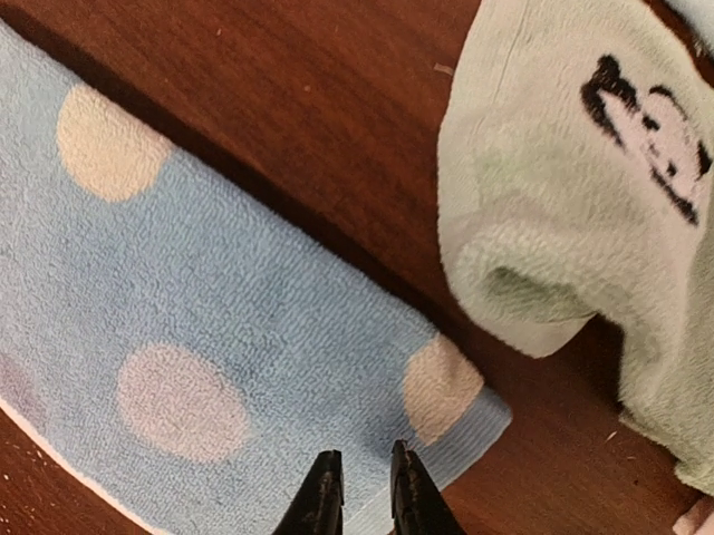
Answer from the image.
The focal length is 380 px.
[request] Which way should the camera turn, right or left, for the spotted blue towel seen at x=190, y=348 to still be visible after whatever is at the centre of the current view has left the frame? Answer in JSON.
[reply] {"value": "left"}
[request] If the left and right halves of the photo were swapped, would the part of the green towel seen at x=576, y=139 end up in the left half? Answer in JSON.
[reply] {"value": "yes"}
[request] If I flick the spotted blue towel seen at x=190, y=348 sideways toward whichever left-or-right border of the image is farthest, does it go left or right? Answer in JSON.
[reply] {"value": "right"}
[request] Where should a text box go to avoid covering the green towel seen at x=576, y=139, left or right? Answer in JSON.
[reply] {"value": "left"}
